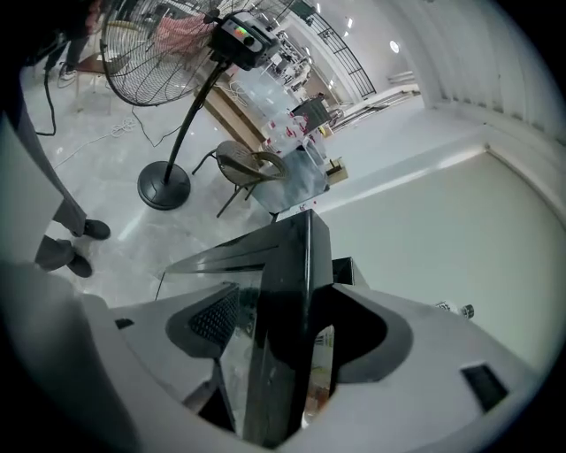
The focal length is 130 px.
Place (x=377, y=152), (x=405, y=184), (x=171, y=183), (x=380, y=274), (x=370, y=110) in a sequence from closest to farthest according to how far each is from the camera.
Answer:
(x=380, y=274)
(x=171, y=183)
(x=405, y=184)
(x=377, y=152)
(x=370, y=110)

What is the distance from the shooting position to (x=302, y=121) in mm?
1853

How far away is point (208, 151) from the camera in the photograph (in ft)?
3.960

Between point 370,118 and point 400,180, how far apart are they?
2254 millimetres

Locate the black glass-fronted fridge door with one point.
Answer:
[287,257]

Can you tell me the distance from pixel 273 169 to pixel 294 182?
25.4 cm

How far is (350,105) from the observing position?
14.298 ft

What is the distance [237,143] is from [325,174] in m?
0.895

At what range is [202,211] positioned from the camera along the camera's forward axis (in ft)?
3.356

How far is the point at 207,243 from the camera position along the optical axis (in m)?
0.982

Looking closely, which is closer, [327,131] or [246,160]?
[246,160]

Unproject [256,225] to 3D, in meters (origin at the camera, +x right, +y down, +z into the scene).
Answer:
(-0.332, 0.045, 1.466)

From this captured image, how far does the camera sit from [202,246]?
3.080ft

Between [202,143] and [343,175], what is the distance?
1.523 meters

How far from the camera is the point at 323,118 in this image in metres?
2.017

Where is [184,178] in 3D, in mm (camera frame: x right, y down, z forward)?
(-836, -352, 925)

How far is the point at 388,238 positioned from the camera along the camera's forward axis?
832 millimetres

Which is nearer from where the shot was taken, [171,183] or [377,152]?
[171,183]
